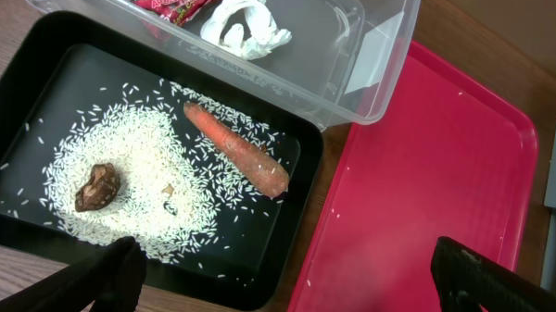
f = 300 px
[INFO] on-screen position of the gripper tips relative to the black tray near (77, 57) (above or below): below
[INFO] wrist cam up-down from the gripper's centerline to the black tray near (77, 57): up 24 millimetres
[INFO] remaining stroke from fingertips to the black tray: 216 millimetres
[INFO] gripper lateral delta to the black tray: left 198 millimetres
